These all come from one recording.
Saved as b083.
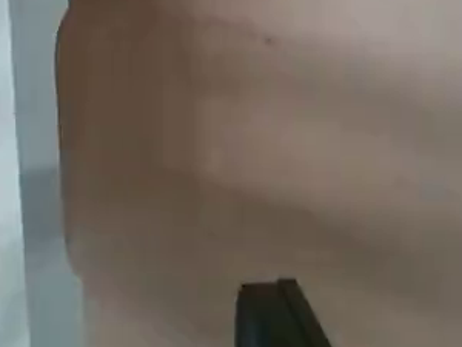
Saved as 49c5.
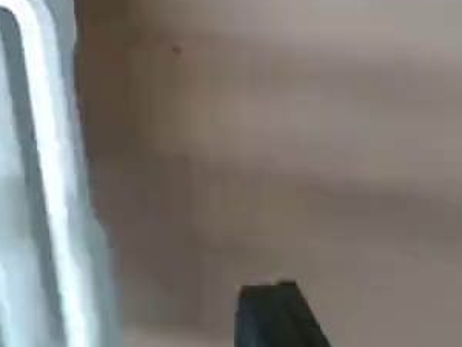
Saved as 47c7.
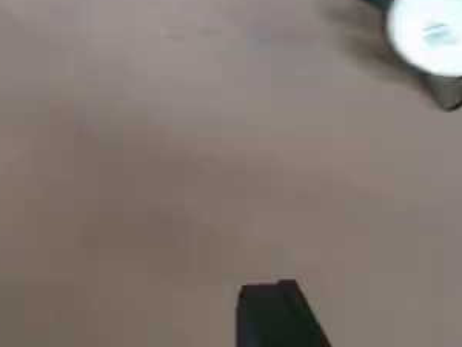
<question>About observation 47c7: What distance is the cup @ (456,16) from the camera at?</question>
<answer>Maybe 17.4 inches.</answer>
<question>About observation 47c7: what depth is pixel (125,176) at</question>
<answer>Approximately 23.8 inches.</answer>
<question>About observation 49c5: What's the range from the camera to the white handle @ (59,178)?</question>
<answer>Maybe 8.9 inches.</answer>
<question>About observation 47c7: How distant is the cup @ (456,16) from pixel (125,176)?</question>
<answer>~13.3 inches</answer>
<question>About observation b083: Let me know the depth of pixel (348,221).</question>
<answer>It's roughly 14.9 inches from the lens.</answer>
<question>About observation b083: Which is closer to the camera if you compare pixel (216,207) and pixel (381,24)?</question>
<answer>That's pixel (381,24).</answer>
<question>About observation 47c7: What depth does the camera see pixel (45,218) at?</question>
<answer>Approximately 23.9 inches.</answer>
